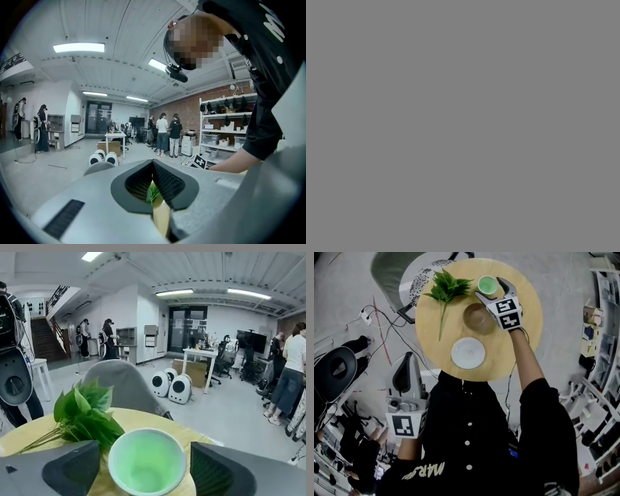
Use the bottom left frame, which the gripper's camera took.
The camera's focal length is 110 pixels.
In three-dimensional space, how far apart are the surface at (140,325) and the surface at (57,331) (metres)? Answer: Around 4.688m.
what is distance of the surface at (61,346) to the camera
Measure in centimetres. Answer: Maybe 418.6cm.
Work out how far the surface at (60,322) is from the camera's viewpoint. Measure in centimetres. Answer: Roughly 498.6cm from the viewpoint.
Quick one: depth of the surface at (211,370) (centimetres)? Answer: Around 182.8cm.
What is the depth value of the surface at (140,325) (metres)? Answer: Maybe 3.657m.
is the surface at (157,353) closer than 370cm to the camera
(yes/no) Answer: No.
